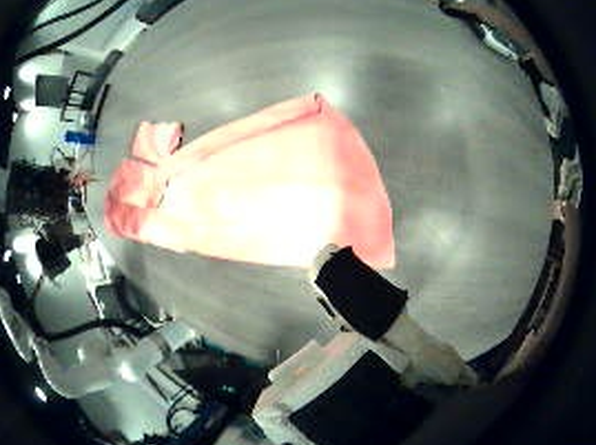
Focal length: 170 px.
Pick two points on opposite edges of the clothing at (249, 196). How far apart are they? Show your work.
Real size ≈ 21.9 cm
Opposite edges: (249, 116), (249, 260)
Size in the image = 260 − 116 = 144 px
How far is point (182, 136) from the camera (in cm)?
31.3
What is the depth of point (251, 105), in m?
0.25
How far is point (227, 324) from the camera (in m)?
0.31
